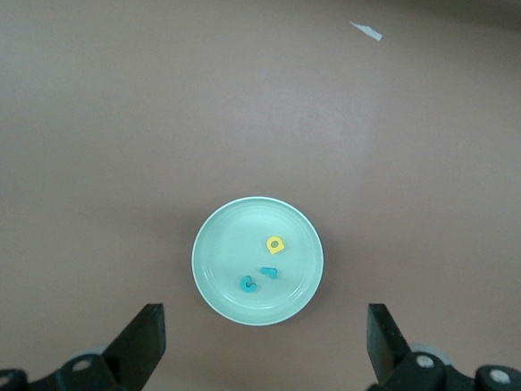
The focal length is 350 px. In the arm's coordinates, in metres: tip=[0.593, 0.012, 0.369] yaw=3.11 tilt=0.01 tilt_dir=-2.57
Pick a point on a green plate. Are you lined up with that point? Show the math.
Green plate: at (231, 252)
Where the gripper would land: (279, 203)
Gap right in the image ≈ -0.079 m
Gap up in the image ≈ -0.079 m
Image right, in the arm's axes = (cos(yaw), sin(yaw)) = (cos(3.11), sin(3.11)) = (-1.000, 0.032)
Image up, in the arm's axes = (-sin(yaw), cos(yaw)) = (-0.032, -1.000)
Move = gap right × image right + gap up × image up = -0.079 × (-1.000, 0.032) + (-0.079) × (-0.032, -1.000) = (0.082, 0.076) m
Goal = tip + move = (0.593, 0.012) + (0.082, 0.076) = (0.675, 0.088) m
Distance to move = √(0.082² + 0.076²) = 0.112 m
Lined up (within 0.02 m)? 0.112 ≥ 0.02, so no
